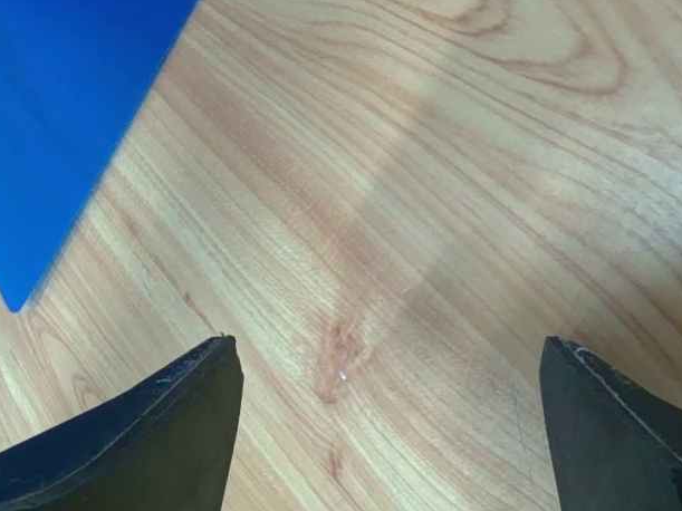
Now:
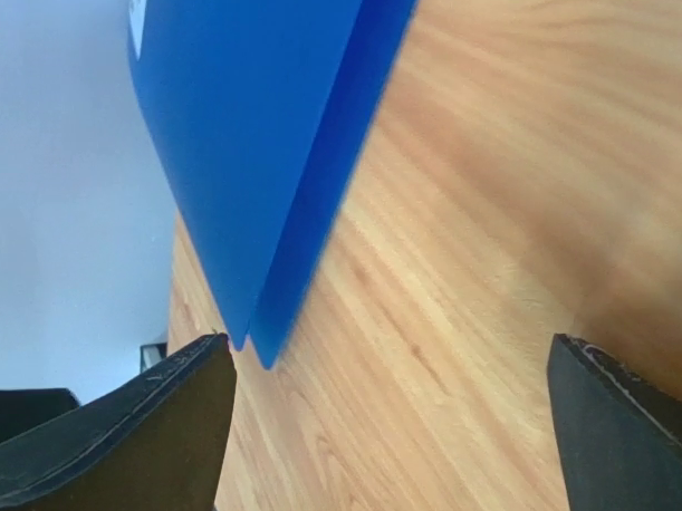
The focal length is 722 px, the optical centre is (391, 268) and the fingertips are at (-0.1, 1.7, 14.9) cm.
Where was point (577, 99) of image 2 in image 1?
[348, 105]
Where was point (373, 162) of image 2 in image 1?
[150, 122]
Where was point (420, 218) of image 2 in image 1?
[196, 180]
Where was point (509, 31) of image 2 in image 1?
[291, 37]
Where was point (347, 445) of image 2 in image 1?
[109, 384]
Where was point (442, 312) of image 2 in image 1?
[215, 266]
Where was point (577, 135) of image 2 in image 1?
[347, 134]
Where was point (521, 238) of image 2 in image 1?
[294, 209]
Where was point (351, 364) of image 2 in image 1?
[116, 307]
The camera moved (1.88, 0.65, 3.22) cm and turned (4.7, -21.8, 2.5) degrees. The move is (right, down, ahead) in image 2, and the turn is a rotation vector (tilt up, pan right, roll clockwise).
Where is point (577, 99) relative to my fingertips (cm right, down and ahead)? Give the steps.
Same point in image 1: (348, 105)
Lens distortion: small
Without the rotation = (348, 105) rotated by (-4.7, 21.8, -2.5) degrees = (623, 156)
Disparity in y = 156 − 99 = 57 px
Pixels from centre = 156 − 268 = -112 px
Depth = (focal length × move down − pixels from centre × move ahead) ÷ disparity = (722 × 0.65 − (-112) × 3.22) ÷ 57 = (469.3 − (-360.64)) ÷ 57 = 829.94 ÷ 57 = 14.6 cm
Right of the camera = (x − centre x) × depth ÷ focal length = (577 − 391) × 14.6 ÷ 722 = 3.8 cm
Down from the camera = (y − centre y) × depth ÷ focal length = (99 − 268) × 14.6 ÷ 722 = -3.4 cm
From the fingertips = (right, down, depth) − fingertips = (3.8, -3.4, 14.6) − (-0.1, 1.7, 14.9) = (3.9, -5.1, -0.3) cm
Between the fingers? no
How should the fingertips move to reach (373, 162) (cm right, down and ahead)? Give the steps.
Same point in image 1: (150, 122)
Lens distortion: small
Without the rotation = (150, 122) rotated by (-4.7, 21.8, -2.5) degrees = (430, 193)
Disparity in x = 430 − 373 = 57 px
Pixels from centre = 430 − 391 = 39 px
Depth = (focal length × move right − pixels from centre × move ahead) ÷ disparity = (722 × 1.88 − 39 × 3.22) ÷ 57 = (1357.36 − 125.58) ÷ 57 = 1231.78 ÷ 57 = 21.6 cm
Right of the camera = (x − centre x) × depth ÷ focal length = (373 − 391) × 21.6 ÷ 722 = -0.5 cm
Down from the camera = (y − centre y) × depth ÷ focal length = (162 − 268) × 21.6 ÷ 722 = -3.2 cm
From the fingertips = (right, down, depth) − fingertips = (-0.5, -3.2, 21.6) − (-0.1, 1.7, 14.9) = (-0.4, -4.9, 6.7) cm
Between the fingers? no
